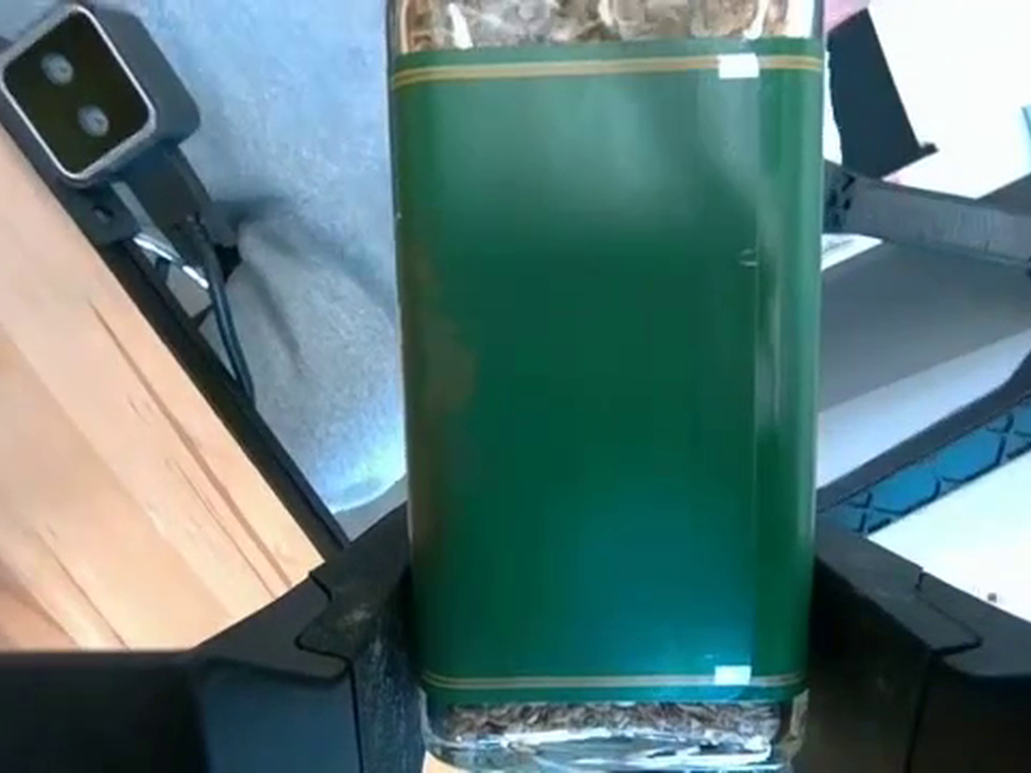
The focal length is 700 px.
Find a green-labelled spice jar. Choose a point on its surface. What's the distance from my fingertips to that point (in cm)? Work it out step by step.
Where the fingertips would meet: at (584, 514), depth ≈ 11.0 cm
Green-labelled spice jar: at (604, 368), depth ≈ 6.8 cm
Forward = object depth − fingertip depth = 6.8 − 11.0 = -4.2 cm
Right of the fingertips ≈ -0.2 cm
Down from the fingertips ≈ -2.1 cm
Total distance = √(forward² + right² + down²) = √((-4.2)² + (-0.2)² + (-2.1)²) = 4.7 cm
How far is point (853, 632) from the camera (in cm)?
6.7
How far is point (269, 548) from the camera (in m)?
0.279
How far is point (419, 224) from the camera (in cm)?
6.7
